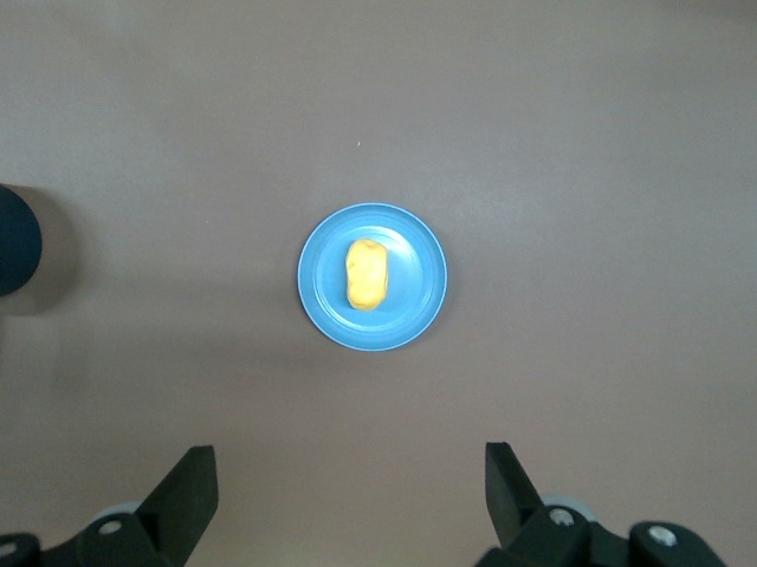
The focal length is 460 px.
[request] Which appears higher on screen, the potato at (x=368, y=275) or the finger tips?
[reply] the potato at (x=368, y=275)
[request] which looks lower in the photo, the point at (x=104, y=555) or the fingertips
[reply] the point at (x=104, y=555)
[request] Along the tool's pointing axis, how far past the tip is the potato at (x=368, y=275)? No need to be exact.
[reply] 41 centimeters
